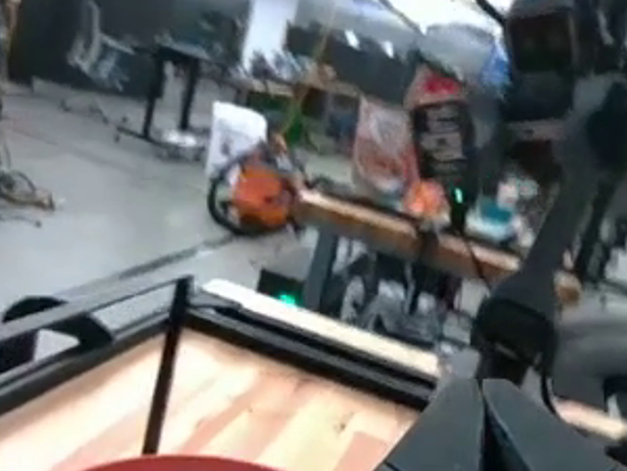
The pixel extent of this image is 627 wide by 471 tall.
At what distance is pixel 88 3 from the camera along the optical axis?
18.431 ft

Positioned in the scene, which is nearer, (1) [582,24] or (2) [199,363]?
(1) [582,24]

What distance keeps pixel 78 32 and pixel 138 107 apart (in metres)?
0.709

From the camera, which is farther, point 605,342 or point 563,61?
point 605,342

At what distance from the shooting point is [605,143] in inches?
15.46

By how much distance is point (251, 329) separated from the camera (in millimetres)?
788

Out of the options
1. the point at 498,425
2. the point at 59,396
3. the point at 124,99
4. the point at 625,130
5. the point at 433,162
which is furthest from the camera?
the point at 124,99

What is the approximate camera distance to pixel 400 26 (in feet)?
16.295

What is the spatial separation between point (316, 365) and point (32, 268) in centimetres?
260.6

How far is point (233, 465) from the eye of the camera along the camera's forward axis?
413 millimetres

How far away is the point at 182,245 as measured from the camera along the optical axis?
12.865 ft

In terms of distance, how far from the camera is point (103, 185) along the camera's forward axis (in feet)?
15.550

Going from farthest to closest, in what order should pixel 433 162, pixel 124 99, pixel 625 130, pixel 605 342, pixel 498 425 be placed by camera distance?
pixel 124 99 > pixel 605 342 > pixel 433 162 > pixel 625 130 > pixel 498 425

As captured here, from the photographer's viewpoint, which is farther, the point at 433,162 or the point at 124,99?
the point at 124,99

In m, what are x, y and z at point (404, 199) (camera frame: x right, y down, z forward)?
(0.275, -0.104, 2.009)

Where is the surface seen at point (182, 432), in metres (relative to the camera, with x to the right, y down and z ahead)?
(-0.108, 0.167, 0.585)

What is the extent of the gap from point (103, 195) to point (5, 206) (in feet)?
2.481

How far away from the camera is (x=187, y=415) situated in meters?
0.613

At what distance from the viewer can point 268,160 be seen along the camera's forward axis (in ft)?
14.850

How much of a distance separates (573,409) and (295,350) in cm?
37.3

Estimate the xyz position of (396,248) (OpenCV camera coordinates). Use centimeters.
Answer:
(22.0, 3.4, 176.6)

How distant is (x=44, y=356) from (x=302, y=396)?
0.786ft

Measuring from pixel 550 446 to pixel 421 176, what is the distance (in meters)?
0.411
